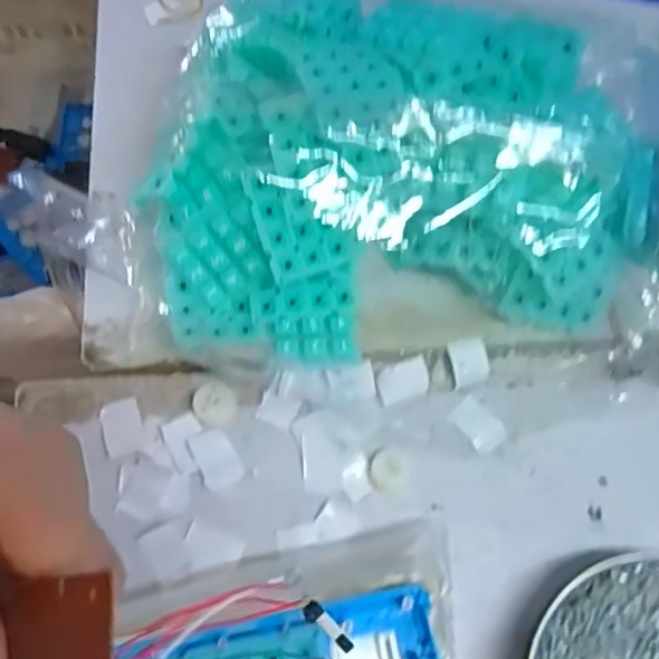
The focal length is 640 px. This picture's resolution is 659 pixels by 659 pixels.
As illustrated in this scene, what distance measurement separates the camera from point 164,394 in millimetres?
350

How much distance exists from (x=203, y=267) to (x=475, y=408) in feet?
0.55

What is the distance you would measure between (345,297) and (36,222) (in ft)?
2.85

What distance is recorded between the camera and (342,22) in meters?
0.35

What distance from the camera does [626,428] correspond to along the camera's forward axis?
1.168 ft

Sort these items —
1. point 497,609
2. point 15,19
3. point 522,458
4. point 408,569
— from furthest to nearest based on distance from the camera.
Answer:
point 15,19
point 522,458
point 497,609
point 408,569

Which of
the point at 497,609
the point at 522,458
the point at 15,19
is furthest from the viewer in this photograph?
the point at 15,19

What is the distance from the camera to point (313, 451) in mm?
339

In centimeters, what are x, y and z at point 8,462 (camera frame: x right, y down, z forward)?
(-8.6, 3.6, 16.7)

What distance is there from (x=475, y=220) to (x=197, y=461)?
19.3 centimetres

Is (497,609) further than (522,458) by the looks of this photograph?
No

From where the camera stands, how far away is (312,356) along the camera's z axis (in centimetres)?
34.6

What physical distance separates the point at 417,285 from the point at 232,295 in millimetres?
108

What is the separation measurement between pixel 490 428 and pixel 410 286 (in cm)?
9.2

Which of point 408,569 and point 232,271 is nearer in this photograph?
point 408,569

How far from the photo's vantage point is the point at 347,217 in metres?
0.33

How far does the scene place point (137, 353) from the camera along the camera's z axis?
34.1 centimetres

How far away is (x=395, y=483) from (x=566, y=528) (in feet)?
0.30

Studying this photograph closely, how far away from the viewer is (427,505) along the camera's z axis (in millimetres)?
335

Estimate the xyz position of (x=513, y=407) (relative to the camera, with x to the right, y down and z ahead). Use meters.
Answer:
(0.102, 0.043, 0.361)

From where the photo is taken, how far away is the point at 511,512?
33.9 centimetres

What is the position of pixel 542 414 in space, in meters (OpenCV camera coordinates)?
(0.118, 0.048, 0.359)

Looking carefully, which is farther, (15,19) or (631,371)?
(15,19)
